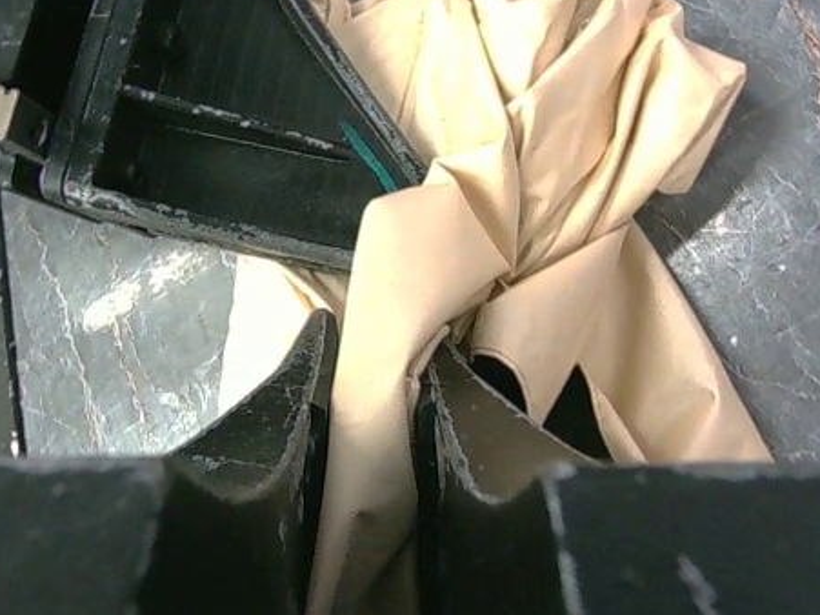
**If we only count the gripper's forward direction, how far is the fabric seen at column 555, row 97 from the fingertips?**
Around 1 inch

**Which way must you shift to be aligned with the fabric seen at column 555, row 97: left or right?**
Right

